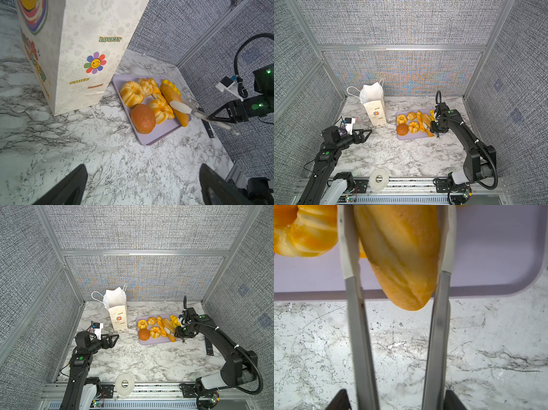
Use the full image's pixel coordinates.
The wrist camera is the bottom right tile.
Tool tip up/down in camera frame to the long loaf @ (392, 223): Up
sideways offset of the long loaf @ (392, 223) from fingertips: Left: 0.2 centimetres
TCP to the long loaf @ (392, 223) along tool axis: 7.6 centimetres
